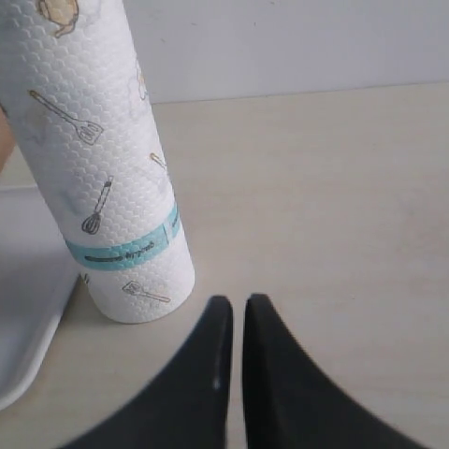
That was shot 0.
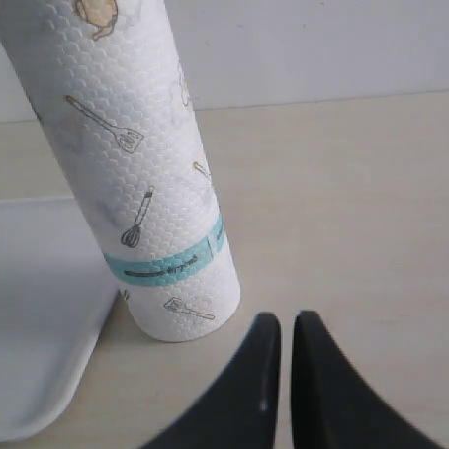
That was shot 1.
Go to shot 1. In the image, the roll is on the left.
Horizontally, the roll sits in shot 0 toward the left.
